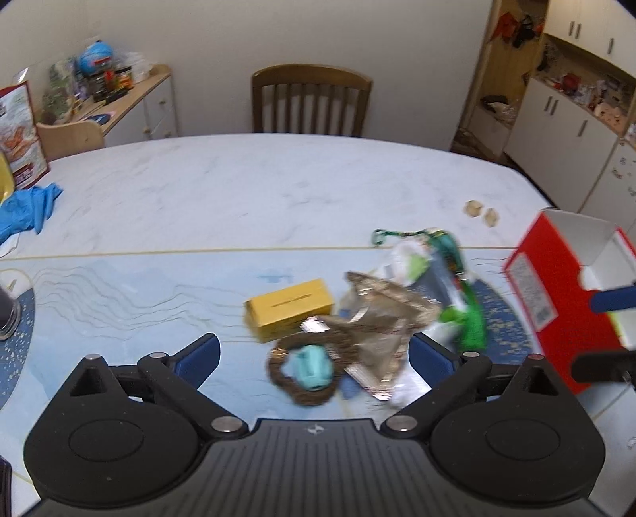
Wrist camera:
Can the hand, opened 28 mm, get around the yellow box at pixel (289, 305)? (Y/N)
N
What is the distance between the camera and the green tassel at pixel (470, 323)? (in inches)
Depth: 9.6 in.
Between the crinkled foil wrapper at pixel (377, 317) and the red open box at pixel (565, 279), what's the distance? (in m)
About 0.224 m apart.
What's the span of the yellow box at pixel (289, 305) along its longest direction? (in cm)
around 8.1 cm
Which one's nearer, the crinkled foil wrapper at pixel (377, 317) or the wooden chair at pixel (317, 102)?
Closer: the crinkled foil wrapper
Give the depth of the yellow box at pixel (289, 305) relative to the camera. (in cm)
Approximately 25.2 cm.
